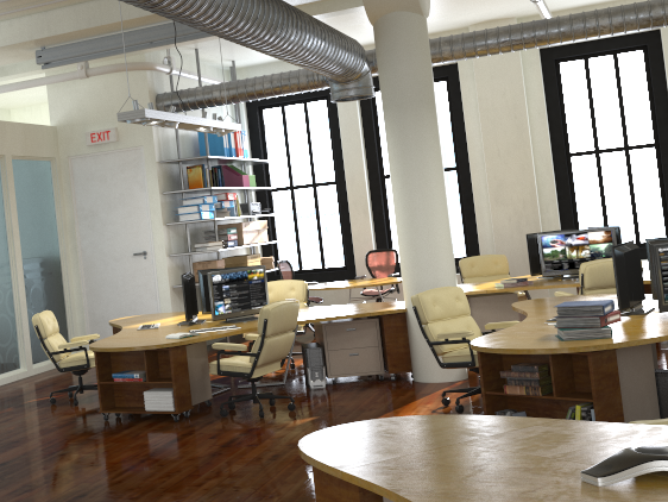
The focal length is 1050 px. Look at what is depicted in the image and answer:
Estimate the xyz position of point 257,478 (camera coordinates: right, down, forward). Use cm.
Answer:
(-52, 157, 746)

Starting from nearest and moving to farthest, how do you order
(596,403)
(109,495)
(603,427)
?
(603,427) → (109,495) → (596,403)

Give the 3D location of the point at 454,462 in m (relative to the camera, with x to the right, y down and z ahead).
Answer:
(0.44, 0.82, 4.43)

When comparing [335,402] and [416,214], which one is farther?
[416,214]

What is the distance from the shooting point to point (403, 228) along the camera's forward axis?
36.8 ft

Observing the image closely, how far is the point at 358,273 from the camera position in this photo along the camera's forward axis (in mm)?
18118

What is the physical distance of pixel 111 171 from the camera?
1510 centimetres

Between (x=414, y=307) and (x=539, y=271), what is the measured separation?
446 cm

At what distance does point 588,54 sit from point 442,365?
364 inches

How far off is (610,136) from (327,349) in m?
14.8

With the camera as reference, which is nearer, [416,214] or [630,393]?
[630,393]

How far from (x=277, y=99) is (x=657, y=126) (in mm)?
5651

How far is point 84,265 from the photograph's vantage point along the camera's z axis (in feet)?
50.1

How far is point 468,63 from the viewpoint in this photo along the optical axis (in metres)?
17.5

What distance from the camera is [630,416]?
8096 millimetres

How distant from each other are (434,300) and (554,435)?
4955mm

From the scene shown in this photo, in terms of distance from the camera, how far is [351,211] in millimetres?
18080

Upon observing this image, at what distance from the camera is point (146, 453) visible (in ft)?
27.7

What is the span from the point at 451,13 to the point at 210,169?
402 centimetres

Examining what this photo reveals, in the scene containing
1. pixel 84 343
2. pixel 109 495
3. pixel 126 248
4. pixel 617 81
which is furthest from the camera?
pixel 617 81

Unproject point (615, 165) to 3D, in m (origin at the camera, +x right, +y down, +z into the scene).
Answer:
(5.67, -1.82, 24.67)

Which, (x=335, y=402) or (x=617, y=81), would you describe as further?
(x=617, y=81)

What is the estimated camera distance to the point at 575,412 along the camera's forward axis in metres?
7.76
